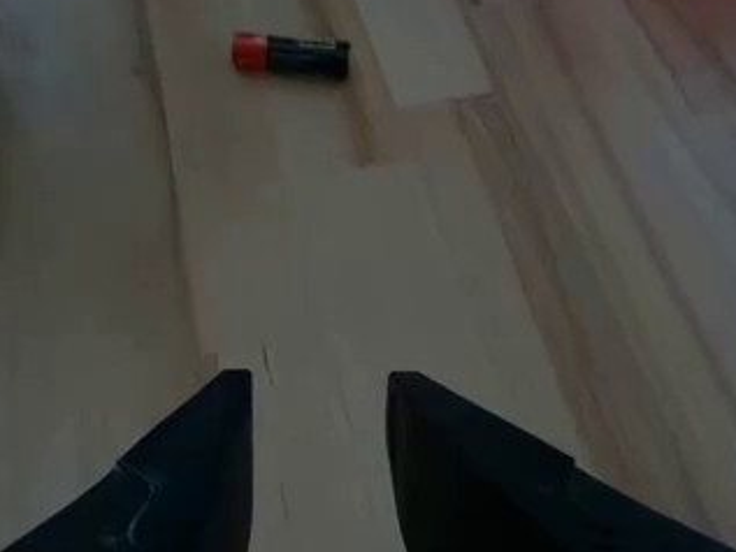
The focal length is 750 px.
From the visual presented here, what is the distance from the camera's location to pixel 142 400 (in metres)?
0.240

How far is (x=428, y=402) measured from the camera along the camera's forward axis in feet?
0.314

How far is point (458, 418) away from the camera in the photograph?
9.1cm

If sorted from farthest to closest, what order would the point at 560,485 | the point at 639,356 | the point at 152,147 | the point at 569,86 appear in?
the point at 569,86 > the point at 152,147 > the point at 639,356 > the point at 560,485

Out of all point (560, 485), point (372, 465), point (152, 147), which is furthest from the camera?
point (152, 147)

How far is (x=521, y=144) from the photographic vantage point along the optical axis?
11.98 inches

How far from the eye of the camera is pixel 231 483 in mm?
75

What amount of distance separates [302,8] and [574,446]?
0.218 m

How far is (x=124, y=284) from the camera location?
26.1 centimetres

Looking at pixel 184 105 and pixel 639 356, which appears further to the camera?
pixel 184 105

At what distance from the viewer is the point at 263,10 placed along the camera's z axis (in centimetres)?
33.6

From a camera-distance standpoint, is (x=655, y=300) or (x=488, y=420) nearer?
(x=488, y=420)

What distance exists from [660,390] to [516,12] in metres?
0.177

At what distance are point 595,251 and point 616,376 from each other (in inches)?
1.88

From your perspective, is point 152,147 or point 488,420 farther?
point 152,147

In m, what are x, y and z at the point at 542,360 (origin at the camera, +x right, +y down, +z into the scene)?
(0.055, 0.028, 0.258)

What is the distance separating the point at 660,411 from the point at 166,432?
207 mm

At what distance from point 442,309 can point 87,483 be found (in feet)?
0.428

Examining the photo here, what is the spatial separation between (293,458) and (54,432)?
78mm

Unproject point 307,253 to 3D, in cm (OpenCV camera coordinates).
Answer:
(-2.3, -0.8, 27.3)

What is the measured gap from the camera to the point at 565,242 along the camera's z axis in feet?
0.927

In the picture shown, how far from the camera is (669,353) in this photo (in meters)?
0.263

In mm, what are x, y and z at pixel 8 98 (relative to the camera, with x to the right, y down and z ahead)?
(-154, -76, 302)
